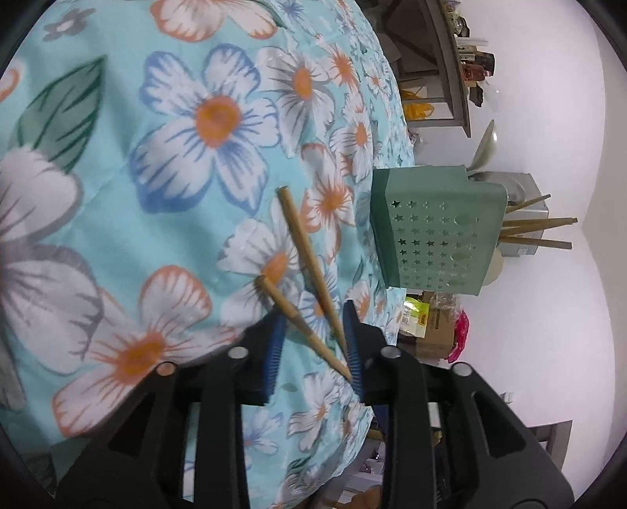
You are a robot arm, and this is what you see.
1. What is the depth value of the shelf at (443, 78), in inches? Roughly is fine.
34 inches
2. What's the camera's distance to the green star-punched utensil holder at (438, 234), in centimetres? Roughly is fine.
23 centimetres
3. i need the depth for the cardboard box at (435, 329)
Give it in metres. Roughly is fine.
1.52 metres
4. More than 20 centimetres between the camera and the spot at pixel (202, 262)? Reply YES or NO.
NO
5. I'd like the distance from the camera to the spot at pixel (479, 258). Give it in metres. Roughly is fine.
0.23 metres
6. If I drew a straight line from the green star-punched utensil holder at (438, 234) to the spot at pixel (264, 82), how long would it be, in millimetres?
217 millimetres
